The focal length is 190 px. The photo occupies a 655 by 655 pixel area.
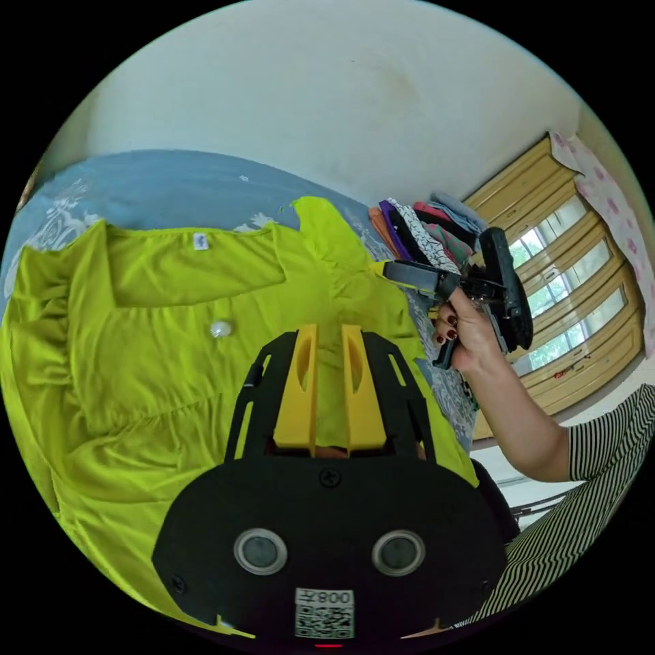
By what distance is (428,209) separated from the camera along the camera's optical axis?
3.343 feet

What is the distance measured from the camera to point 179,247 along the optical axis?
21.8 cm

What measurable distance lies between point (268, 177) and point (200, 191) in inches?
10.20

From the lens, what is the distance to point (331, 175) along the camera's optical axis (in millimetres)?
648

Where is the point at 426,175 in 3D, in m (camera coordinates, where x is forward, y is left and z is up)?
(0.800, -0.554, 0.913)

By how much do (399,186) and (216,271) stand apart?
109.8cm

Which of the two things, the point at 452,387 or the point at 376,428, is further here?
the point at 452,387

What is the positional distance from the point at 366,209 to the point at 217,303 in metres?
0.95

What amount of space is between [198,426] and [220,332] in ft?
0.36

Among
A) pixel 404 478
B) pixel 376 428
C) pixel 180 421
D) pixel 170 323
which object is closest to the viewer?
pixel 404 478

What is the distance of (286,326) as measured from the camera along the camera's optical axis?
0.28 meters

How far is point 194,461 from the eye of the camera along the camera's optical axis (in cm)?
13.8

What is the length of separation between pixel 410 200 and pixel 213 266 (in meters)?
1.27

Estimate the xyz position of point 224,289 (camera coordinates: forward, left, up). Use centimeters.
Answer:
(24.5, 15.3, 6.3)

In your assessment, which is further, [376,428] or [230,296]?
[230,296]

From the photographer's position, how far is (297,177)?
0.58 metres

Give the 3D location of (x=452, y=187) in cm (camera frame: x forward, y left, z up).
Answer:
(95.8, -85.8, 103.2)

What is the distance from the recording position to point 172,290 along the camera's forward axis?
19.5 cm

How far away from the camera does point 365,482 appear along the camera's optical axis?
45mm

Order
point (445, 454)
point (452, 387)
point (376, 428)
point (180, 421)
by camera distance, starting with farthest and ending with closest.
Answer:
point (452, 387) > point (445, 454) > point (180, 421) > point (376, 428)

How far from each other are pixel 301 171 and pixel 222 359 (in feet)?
2.47

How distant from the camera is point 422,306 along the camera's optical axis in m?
0.68

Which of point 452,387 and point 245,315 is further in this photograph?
point 452,387
